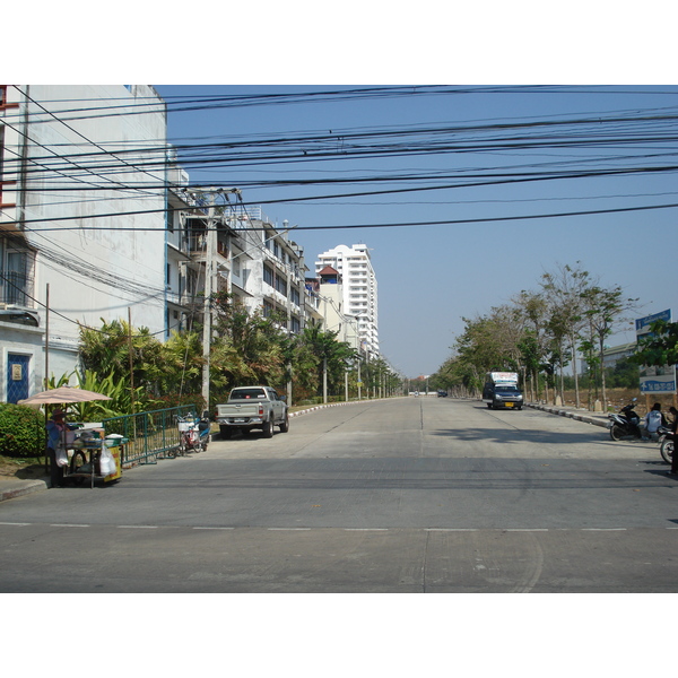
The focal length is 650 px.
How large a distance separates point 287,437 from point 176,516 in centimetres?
1390

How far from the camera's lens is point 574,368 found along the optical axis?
3938 centimetres

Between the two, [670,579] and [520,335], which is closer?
[670,579]

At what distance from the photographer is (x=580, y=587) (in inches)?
262

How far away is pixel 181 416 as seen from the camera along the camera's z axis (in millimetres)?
21578

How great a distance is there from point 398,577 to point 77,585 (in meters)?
3.41

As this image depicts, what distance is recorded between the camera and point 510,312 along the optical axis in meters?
57.0

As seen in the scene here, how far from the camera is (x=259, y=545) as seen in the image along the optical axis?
28.9 ft

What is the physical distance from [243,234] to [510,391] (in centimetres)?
2342

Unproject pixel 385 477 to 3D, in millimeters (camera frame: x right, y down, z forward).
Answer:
(1074, 3170, 14906)

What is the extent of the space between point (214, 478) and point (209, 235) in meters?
13.3

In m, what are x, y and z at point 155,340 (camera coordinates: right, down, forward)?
(-7.61, 0.07, 26.98)

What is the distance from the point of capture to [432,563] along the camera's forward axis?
7.68m

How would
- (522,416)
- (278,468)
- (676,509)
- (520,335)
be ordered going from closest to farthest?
(676,509)
(278,468)
(522,416)
(520,335)

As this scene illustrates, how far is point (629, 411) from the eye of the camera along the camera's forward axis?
69.7 feet

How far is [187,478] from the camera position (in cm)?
1573

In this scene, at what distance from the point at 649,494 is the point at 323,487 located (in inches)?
253

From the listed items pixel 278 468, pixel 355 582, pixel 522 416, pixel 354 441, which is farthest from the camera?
pixel 522 416

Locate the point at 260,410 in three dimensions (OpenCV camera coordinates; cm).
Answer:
(-294, 269, 2439)

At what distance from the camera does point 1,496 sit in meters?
13.1

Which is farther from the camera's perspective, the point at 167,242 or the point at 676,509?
the point at 167,242

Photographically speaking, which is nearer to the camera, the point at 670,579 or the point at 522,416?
the point at 670,579

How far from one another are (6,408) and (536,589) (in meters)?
15.0
